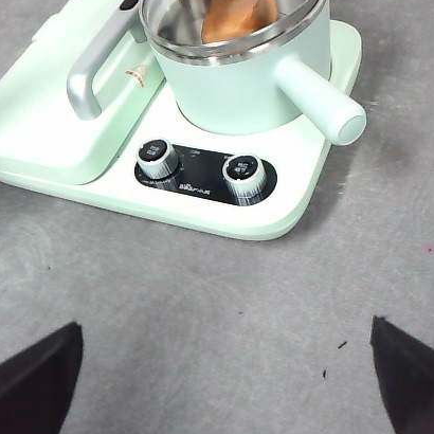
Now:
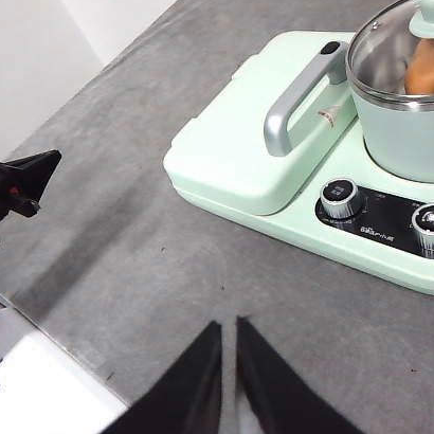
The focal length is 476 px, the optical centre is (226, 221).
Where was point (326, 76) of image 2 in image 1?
[129, 34]
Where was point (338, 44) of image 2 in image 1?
[136, 0]
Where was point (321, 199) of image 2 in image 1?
[138, 161]
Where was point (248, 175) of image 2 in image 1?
[58, 143]
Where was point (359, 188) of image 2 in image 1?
[174, 147]
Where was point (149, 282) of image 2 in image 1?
out of view
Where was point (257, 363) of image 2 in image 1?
on the gripper
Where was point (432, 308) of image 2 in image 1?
[252, 253]
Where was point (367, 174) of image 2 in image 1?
[181, 131]
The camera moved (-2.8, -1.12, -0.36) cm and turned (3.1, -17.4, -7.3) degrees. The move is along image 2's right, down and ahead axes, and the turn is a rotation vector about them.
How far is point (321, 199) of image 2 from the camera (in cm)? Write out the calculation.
Match in image 1: (138, 161)
Lens distortion: small
With the camera's turn undone = (138, 161) rotated by (-3.1, 17.4, 7.3) degrees = (290, 186)
Disparity in x = 290 - 321 = -31 px
Pixels from centre = 290 - 226 = 64 px
Depth = (focal length * move right - pixels from centre * move ahead) / disparity = (476 * (-2.8) - 64 * (-0.36)) / (-31) = (-1332.8 - (-23.04)) / (-31) = -1309.76 / (-31) = 42.3 cm
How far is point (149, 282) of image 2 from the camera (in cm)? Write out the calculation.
Match in image 1: out of view, so can't triangulate
Depth by eye ~ 54.3 cm
